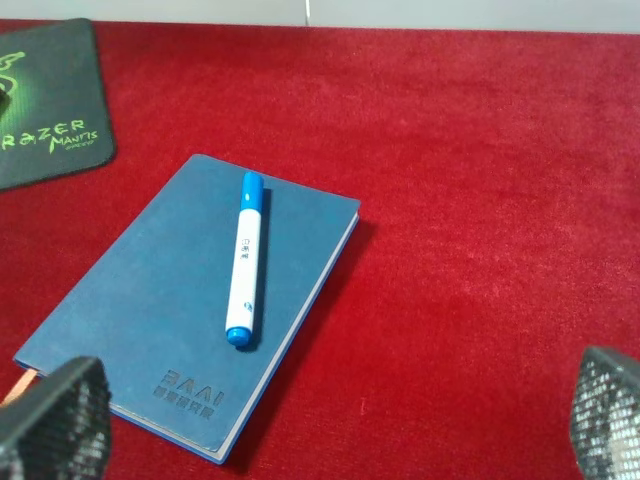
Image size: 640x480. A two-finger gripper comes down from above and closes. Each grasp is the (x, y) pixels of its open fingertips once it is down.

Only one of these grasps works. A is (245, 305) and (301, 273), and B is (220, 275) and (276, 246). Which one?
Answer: B

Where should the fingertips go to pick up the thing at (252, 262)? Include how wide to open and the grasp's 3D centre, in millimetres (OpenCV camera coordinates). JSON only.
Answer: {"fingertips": [[223, 256], [275, 254]], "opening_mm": 38, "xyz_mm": [-48, 8, 427]}

